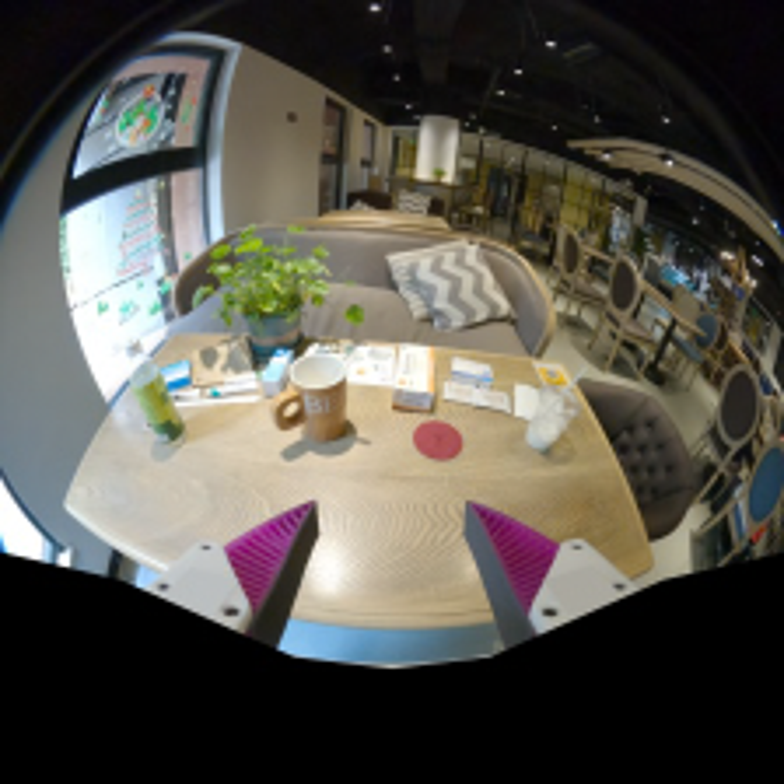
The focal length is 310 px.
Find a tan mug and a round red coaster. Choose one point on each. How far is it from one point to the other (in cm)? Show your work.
Tan mug: pixel (316, 397), depth: about 44.3 cm
Round red coaster: pixel (435, 439), depth: about 54.5 cm
Offset across the image: about 20.5 cm
Depth offset = 54.5 - 44.3 = 10.2 cm
Total distance = sqrt(offset across the image^2 + depth offset^2) = sqrt(20.5^2 + 10.2^2) = 22.9 cm
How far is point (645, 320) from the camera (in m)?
3.16
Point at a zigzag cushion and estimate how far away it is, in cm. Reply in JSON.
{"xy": [460, 288], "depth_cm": 131.2}
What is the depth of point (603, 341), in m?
2.70
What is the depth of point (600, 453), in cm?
54.1
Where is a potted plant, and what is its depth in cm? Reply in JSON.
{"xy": [271, 288], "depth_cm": 55.5}
